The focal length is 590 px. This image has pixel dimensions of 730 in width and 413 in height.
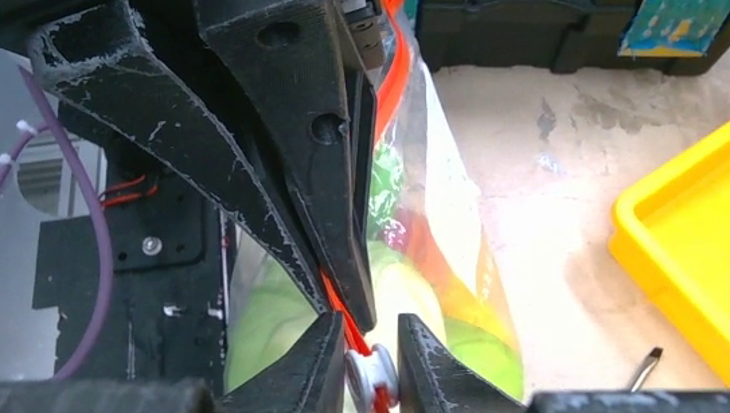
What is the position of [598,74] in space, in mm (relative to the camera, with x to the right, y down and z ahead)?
(205, -116, 500)

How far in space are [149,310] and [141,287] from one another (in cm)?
1.8

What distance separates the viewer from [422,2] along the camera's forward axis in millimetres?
389

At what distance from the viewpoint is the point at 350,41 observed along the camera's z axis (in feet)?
0.470

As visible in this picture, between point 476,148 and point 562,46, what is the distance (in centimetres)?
10.7

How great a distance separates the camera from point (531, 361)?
39.4cm

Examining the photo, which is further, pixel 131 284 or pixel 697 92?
pixel 697 92

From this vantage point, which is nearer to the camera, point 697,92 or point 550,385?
point 550,385

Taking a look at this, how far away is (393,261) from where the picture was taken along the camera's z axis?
0.225m

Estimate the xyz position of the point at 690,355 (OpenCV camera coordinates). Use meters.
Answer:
(0.222, 0.102, 0.395)

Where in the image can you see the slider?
[370, 373]

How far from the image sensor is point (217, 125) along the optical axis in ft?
0.406

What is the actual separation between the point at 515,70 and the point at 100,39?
0.448m

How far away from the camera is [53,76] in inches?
3.97

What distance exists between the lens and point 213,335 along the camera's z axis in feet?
1.318

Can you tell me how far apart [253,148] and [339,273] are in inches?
1.80

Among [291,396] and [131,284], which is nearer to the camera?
[291,396]

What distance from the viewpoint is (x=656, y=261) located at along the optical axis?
1.188ft
